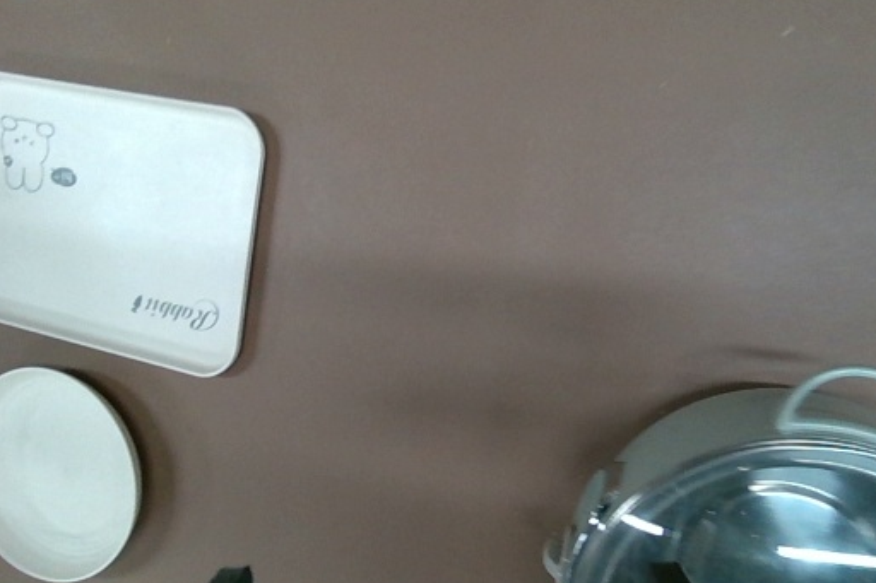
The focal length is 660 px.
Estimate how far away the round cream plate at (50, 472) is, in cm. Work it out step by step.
Real span ≈ 20.1 cm
Edges: (49, 368), (49, 582)
Apparent span = 582 - 368 = 214 px
Depth = focal length × real span / apparent span = 660 × 20.1 / 214 = 62.0 cm
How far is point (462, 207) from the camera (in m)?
0.48
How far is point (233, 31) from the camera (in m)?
0.52
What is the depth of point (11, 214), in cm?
59.1
